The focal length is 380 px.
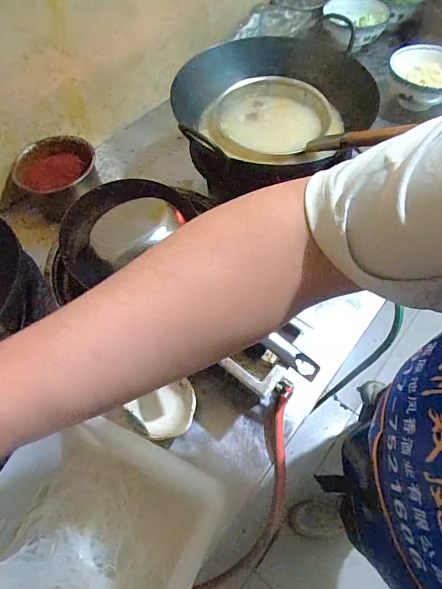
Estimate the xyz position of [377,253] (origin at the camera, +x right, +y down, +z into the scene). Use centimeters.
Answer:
(9.7, -2.6, 23.2)

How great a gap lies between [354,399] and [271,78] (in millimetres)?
1084

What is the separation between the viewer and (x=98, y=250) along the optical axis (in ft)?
1.816

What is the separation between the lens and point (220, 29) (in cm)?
104.6

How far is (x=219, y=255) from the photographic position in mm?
230

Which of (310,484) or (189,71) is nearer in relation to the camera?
(189,71)

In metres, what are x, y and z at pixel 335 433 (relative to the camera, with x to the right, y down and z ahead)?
(0.403, 0.489, 1.327)

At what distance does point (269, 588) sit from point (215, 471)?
0.749m

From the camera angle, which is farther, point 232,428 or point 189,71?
point 189,71

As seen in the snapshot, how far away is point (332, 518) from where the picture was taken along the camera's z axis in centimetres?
114.6

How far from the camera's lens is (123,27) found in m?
0.827

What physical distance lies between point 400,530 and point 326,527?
945 millimetres

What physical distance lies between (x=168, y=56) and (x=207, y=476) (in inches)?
38.22

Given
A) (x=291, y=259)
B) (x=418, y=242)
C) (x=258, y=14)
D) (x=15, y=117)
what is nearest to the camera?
(x=418, y=242)

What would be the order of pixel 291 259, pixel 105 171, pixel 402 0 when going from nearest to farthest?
1. pixel 291 259
2. pixel 105 171
3. pixel 402 0

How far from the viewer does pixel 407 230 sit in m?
0.215

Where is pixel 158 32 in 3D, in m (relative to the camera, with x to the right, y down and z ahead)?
(-0.152, -0.634, 0.898)

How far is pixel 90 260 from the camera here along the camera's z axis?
0.585m

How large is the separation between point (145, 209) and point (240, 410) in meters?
0.359

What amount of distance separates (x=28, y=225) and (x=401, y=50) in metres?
1.026

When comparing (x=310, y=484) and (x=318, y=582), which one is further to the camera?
(x=310, y=484)

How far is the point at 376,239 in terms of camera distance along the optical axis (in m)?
0.227

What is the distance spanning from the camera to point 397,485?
0.336 meters
